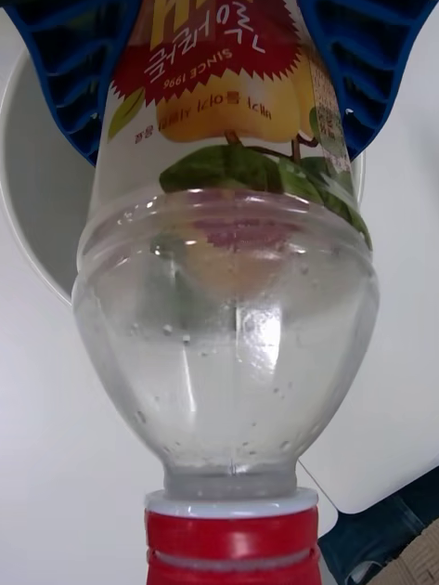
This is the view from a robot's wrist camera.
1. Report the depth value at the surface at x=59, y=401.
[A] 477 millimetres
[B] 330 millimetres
A
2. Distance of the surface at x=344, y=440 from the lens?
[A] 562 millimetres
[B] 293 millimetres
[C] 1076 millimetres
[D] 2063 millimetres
A
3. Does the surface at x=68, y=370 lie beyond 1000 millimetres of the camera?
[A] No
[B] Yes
A
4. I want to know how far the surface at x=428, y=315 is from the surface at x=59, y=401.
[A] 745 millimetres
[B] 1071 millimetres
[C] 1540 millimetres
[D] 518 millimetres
D
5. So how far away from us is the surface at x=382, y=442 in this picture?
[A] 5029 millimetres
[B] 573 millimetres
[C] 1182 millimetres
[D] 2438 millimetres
B
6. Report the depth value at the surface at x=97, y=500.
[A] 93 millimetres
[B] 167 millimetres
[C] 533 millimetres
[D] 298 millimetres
C
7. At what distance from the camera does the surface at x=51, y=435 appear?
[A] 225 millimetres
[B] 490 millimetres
B
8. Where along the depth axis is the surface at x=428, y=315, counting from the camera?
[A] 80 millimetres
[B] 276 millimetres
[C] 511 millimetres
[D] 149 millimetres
C
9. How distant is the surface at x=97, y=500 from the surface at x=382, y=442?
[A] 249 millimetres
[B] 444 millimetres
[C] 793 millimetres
B
